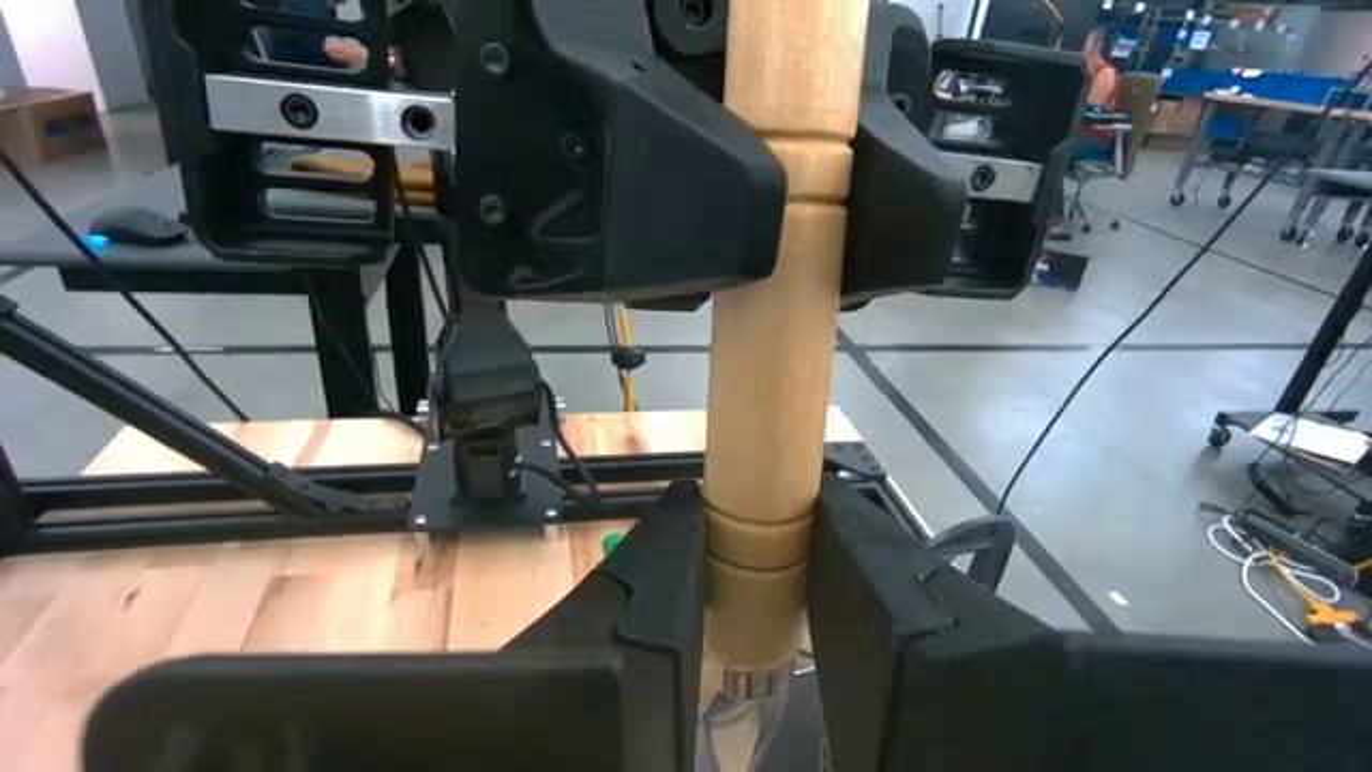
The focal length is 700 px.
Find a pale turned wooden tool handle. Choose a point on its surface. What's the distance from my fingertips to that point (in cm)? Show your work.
Where the fingertips would meet: at (747, 508), depth ≈ 10.9 cm
Pale turned wooden tool handle: at (794, 76), depth ≈ 8.3 cm
Ahead = object depth - fingertip depth = 8.3 - 10.9 = -2.6 cm
Right of the fingertips ≈ 0.3 cm
Down from the fingertips ≈ -5.6 cm
Straight-line distance = sqrt(ahead^2 + right^2 + down^2) = sqrt((-2.6)^2 + 0.3^2 + (-5.6)^2) = 6.2 cm
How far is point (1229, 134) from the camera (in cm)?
572.6
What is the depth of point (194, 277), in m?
0.918
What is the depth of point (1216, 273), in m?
4.626
